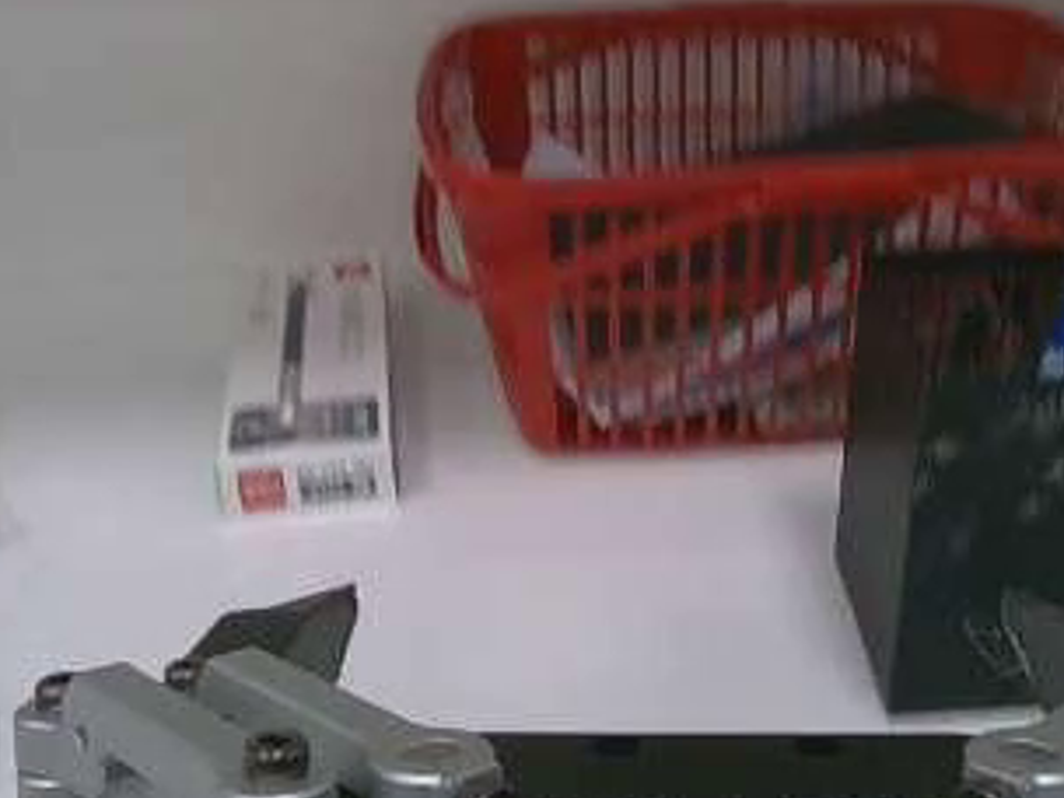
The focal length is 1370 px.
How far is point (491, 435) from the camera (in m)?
0.494
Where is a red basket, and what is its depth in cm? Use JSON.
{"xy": [775, 208], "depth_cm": 41.7}
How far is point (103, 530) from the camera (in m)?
0.450
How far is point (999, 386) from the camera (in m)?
0.322
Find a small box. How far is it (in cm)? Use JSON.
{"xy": [309, 386], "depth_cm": 48.2}
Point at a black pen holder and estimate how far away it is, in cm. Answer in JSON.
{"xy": [1016, 502], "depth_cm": 33.7}
